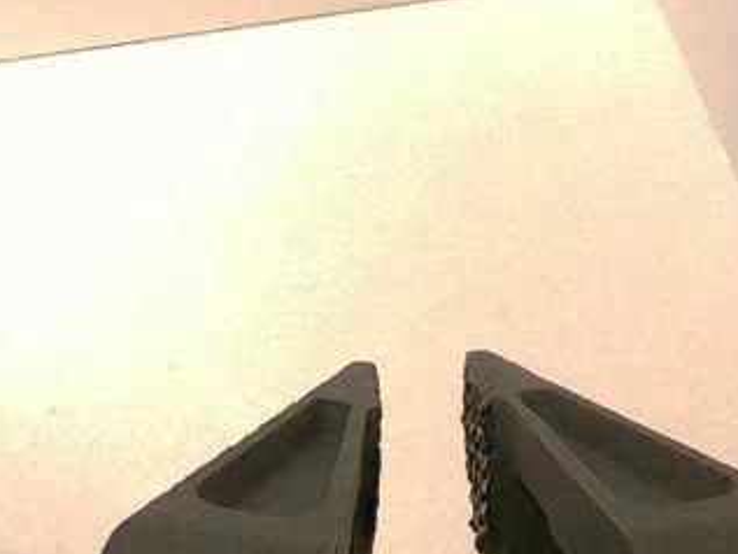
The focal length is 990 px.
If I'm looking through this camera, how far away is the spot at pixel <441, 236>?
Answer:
Roughly 47.2 centimeters from the viewpoint.
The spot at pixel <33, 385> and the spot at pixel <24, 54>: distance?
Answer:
Around 21.4 centimeters, point to point.
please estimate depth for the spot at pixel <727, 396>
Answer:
42.0 centimeters.
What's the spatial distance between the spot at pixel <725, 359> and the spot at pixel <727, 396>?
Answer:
It's about 1.8 centimeters.
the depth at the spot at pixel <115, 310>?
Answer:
Looks like 45.8 centimeters.
